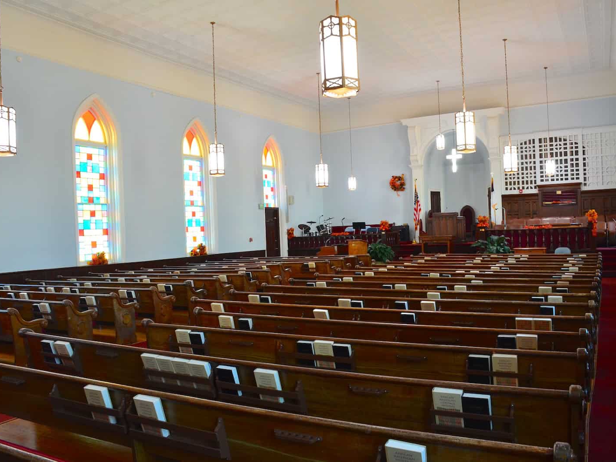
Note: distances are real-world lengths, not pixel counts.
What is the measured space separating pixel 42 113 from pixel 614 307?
33.2 ft

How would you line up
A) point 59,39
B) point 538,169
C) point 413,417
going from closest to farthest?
point 413,417, point 59,39, point 538,169

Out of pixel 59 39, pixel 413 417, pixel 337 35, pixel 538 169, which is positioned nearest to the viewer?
pixel 413 417

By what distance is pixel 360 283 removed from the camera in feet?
19.1

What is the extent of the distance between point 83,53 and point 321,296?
8284mm

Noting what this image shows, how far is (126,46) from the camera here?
1114 centimetres

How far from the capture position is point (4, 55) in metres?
8.80

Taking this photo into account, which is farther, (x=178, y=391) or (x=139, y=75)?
(x=139, y=75)

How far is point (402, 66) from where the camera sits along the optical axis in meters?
13.6

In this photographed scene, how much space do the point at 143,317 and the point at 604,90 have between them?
1423cm

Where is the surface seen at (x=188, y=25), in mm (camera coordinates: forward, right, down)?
(10337, -2427, -4197)

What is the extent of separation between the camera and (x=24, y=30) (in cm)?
912

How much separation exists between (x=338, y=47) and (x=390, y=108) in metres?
13.3

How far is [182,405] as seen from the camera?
202cm

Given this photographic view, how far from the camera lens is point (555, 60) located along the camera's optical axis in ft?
43.9

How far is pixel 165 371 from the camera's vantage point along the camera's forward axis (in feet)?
8.80

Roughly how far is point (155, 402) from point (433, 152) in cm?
1694

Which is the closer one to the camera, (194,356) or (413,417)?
(413,417)

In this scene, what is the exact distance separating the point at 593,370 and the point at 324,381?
223cm

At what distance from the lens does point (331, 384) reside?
7.58ft

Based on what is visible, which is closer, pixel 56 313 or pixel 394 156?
pixel 56 313

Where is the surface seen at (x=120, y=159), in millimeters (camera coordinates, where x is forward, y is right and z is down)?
(10863, -4001, -1535)

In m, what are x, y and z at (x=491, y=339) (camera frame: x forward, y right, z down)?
(3.07, 1.13, 0.67)
